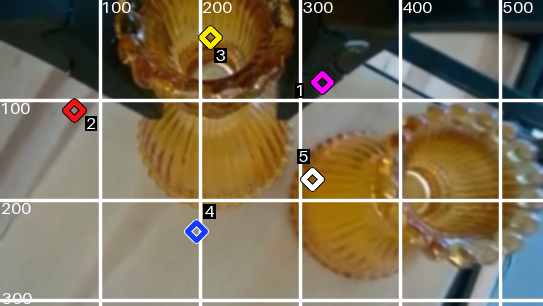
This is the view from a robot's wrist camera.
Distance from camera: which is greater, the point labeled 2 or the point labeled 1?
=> The point labeled 2.
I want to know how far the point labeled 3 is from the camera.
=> 9.1 centimetres.
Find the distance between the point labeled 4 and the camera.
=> 16.8 centimetres.
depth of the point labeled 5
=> 16.0 centimetres.
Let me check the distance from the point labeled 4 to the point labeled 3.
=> 10.5 centimetres.
